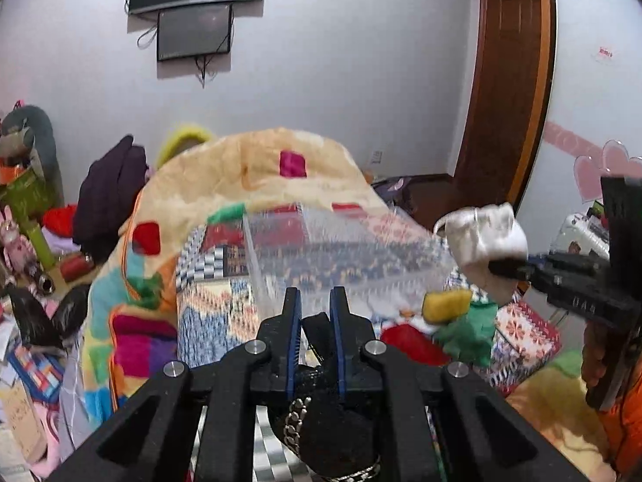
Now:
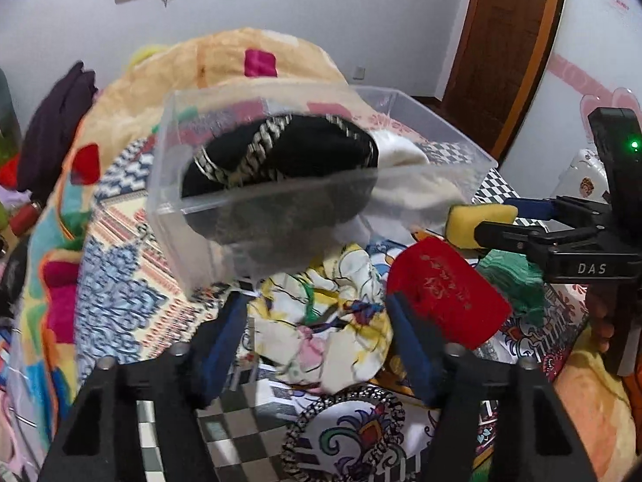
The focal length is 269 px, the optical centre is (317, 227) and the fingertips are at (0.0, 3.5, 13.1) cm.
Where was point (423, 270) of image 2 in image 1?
[400, 339]
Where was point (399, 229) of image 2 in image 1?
[391, 309]
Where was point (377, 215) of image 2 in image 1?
[378, 300]
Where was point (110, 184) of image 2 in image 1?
[194, 269]
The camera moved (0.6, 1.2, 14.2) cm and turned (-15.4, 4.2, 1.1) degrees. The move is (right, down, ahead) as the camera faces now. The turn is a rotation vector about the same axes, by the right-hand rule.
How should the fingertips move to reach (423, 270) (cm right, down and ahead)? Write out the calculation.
Same point in image 1: (400, 339)
Lens distortion: too large to triangulate
Depth by eye: about 13.6 cm
Right of the camera: about 5.8 cm
Down from the camera: about 2.3 cm
From the fingertips = (right, down, depth) - fingertips = (5.8, 2.3, 13.6) - (0.0, 3.5, 13.1) = (5.8, -1.2, 0.5) cm
Would closing now pinch that exact spot? no
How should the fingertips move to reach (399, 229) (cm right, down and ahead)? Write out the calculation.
Same point in image 1: (391, 309)
Lens distortion: too large to triangulate
Depth by eye: about 20.6 cm
Right of the camera: about 6.5 cm
Down from the camera: about 0.2 cm
From the fingertips = (right, down, depth) - fingertips = (6.5, 0.2, 20.6) - (0.0, 3.5, 13.1) = (6.5, -3.3, 7.5) cm
Would closing now pinch that exact spot? no
